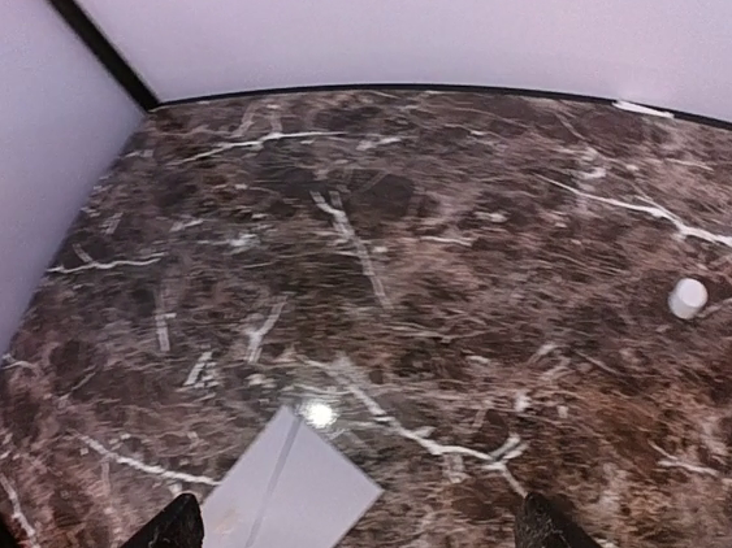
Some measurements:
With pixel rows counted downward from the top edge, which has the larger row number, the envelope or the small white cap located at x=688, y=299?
the envelope

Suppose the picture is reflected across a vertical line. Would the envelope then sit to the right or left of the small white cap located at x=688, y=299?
right

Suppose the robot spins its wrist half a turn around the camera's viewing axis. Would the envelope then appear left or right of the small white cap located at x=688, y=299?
right

